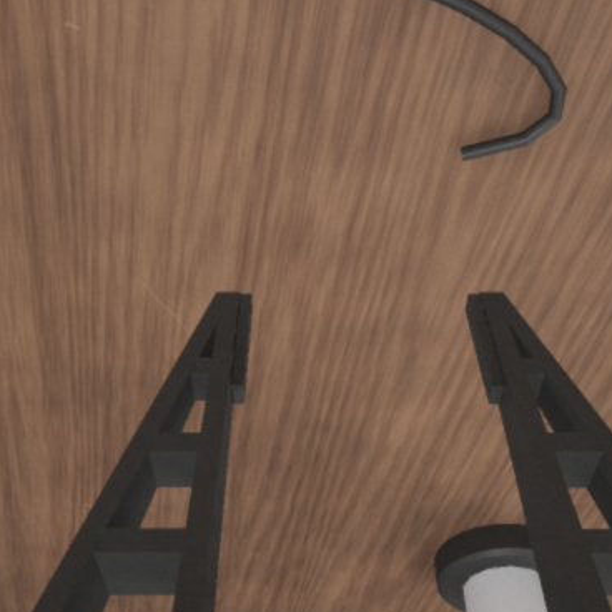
[request] How far is the spot at [212, 172] from where the picture was taken? Answer in a sentence.
[reply] The camera is 30 cm from the spot at [212, 172].
[request] How far is the spot at [97, 123] from where the picture was taken? Answer in a sentence.
[reply] The camera is 28 cm from the spot at [97, 123].
[request] How far is the spot at [569, 125] from where the picture was taken? Answer in a sentence.
[reply] The camera is 28 cm from the spot at [569, 125].
[request] How far is the spot at [306, 2] from where the picture was taken? Answer in a sentence.
[reply] The camera is 25 cm from the spot at [306, 2].
